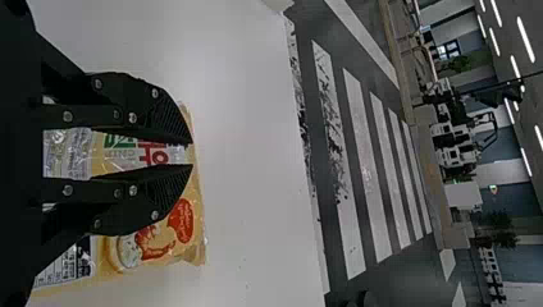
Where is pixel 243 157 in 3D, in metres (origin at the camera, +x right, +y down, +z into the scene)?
(-0.053, 0.009, 0.464)

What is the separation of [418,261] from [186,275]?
15.023ft

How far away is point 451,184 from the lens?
7360 millimetres

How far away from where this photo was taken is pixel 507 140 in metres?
11.782

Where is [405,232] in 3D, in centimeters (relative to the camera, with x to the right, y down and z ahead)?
(181.7, 112.4, 388.8)

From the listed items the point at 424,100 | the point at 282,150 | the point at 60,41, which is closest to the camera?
the point at 60,41

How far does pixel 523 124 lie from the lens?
31.493 feet

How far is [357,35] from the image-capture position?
4332 millimetres

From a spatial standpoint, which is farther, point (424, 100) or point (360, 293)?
point (424, 100)

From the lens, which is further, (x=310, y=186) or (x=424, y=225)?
(x=424, y=225)

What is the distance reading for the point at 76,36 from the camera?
0.297m

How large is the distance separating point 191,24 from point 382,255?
3.144m

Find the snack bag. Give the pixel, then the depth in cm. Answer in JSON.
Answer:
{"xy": [192, 246], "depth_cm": 29.5}

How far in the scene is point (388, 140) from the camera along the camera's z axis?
433.4cm

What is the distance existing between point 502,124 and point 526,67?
5741 mm

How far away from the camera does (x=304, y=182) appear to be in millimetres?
594

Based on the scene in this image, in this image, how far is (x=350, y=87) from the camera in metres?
3.420

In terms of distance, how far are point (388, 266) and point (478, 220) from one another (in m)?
11.662
